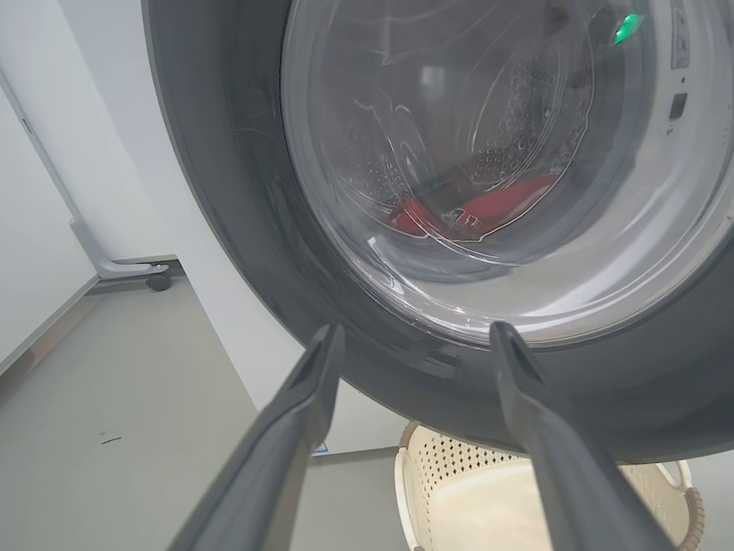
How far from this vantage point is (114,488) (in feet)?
1.88

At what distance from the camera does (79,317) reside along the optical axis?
1004 millimetres

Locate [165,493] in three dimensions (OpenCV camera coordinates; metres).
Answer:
(-0.279, 0.304, 0.552)

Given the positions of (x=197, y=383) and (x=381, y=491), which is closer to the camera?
(x=381, y=491)

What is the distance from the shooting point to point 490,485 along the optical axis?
47.7 centimetres

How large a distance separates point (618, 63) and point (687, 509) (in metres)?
0.39

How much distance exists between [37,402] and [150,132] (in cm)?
72.9

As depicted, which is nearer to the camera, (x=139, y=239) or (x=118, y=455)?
(x=118, y=455)

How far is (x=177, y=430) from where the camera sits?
64.1cm

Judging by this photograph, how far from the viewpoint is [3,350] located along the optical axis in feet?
2.82

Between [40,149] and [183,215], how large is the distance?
85.5cm

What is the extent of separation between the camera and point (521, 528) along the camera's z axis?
42.9 cm

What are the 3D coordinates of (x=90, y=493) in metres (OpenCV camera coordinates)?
(-0.395, 0.313, 0.572)

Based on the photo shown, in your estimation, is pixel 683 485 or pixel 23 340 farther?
pixel 23 340

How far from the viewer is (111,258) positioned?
1.08 metres

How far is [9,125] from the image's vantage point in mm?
850

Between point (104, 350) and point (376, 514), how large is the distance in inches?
27.46

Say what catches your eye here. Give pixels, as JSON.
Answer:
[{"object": "drum", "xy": [512, 146]}]
